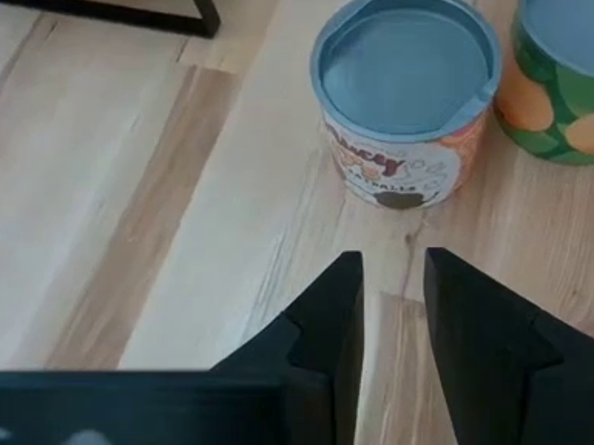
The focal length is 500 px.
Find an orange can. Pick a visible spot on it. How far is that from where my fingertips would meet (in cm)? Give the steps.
Where the fingertips would meet: at (392, 272), depth: about 11.0 cm
Orange can: at (405, 85), depth: about 17.5 cm
Ahead = object depth - fingertip depth = 17.5 - 11.0 = 6.5 cm
Right of the fingertips: about 1.1 cm
Down from the fingertips: about -5.4 cm
Distance = sqrt(ahead^2 + right^2 + down^2) = sqrt(6.5^2 + 1.1^2 + (-5.4)^2) = 8.5 cm
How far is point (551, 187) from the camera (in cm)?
20.5
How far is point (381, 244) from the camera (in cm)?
20.2
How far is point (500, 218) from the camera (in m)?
0.20
